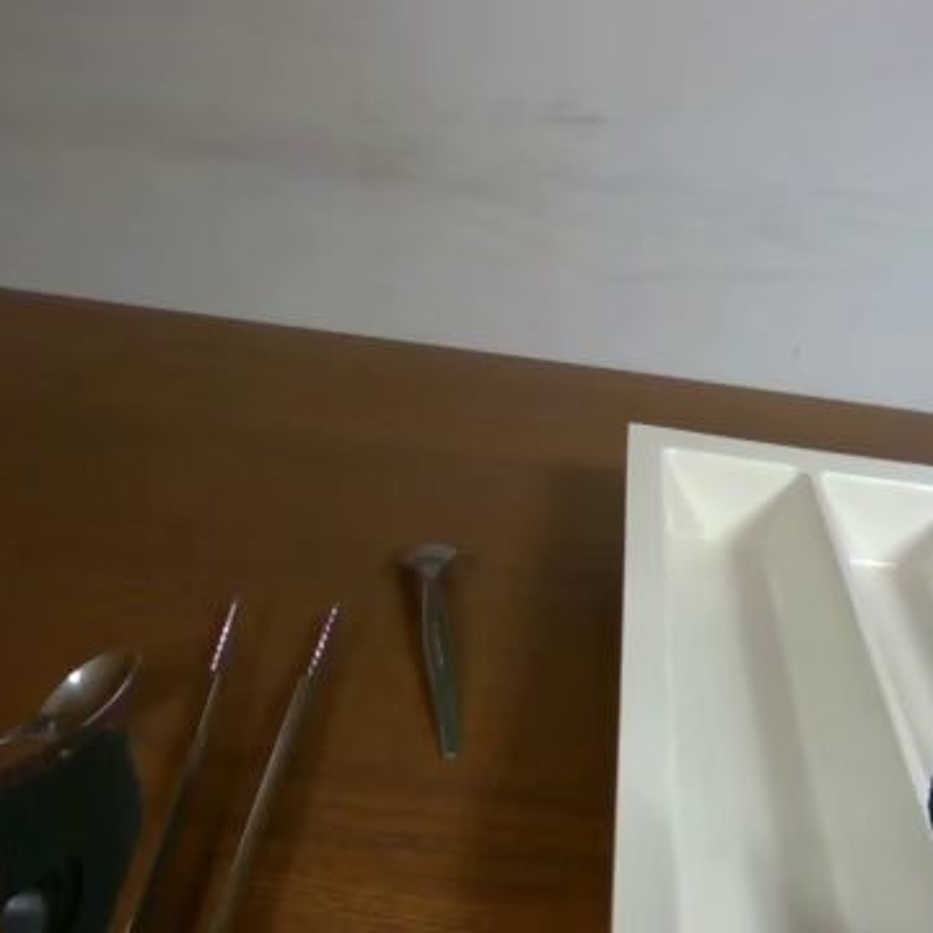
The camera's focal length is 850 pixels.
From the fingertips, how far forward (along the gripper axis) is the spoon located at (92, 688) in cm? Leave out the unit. 16.9
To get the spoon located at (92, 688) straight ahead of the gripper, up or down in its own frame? down
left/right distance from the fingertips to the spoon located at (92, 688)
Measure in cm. 16.5 to the left
